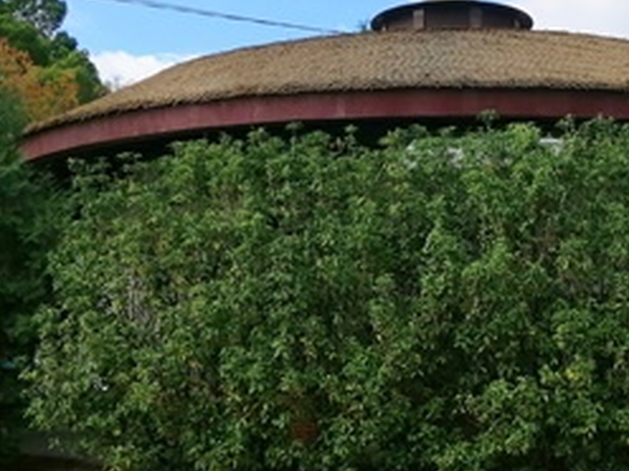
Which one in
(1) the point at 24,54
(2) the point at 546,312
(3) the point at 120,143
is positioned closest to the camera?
(2) the point at 546,312

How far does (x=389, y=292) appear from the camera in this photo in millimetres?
9617

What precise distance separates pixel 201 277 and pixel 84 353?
1.16 m

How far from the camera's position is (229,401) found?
32.5 feet

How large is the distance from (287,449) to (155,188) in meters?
2.59

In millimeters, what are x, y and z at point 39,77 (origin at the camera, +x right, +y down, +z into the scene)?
(-6385, -3723, 29910)

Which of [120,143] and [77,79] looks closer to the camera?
[120,143]

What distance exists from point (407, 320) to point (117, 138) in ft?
18.2

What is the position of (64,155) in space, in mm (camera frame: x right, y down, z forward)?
(-2884, -934, 14853)

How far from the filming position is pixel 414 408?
9.62 meters

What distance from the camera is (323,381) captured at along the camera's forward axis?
9.62m

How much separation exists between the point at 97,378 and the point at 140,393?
0.67 meters

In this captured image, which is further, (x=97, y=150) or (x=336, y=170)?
(x=97, y=150)

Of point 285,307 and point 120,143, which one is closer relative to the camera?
point 285,307

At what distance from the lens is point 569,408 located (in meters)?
9.10

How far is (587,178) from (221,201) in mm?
3096

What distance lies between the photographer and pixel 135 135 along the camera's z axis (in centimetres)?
1380

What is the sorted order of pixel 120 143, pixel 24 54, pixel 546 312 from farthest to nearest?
pixel 24 54
pixel 120 143
pixel 546 312

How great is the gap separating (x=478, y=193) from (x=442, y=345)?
1228 millimetres

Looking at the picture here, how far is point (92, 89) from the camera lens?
3471cm

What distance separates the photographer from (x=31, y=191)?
12988mm

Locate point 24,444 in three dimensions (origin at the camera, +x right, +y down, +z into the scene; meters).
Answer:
(-3.05, 2.23, 13.57)

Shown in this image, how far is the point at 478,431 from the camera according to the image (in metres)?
9.54
